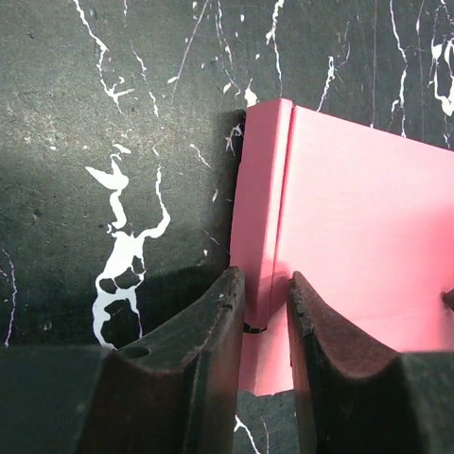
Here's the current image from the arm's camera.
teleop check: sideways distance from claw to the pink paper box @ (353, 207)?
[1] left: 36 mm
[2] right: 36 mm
2
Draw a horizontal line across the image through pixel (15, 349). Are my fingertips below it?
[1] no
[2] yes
1
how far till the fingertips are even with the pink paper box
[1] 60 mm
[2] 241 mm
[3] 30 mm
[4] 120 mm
3
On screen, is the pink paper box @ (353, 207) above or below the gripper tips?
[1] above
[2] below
1
